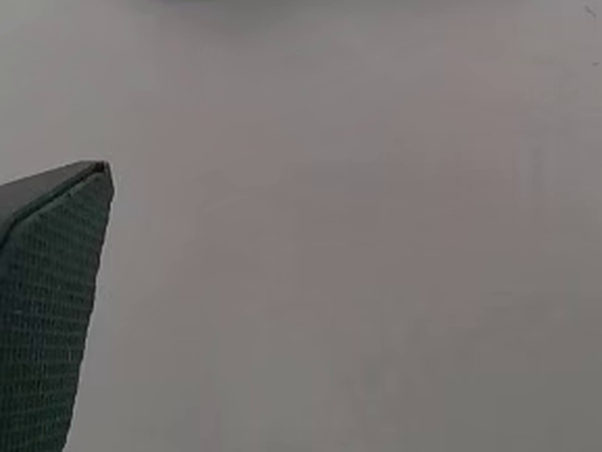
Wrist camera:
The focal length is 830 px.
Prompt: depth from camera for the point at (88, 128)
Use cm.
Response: 21.1

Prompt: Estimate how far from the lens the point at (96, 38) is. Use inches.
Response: 9.2

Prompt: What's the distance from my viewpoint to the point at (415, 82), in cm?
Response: 23.1

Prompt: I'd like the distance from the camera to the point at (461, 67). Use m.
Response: 0.236

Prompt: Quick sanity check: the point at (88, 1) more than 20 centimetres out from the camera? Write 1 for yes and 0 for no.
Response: 1

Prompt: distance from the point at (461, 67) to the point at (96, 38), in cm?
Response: 10.7

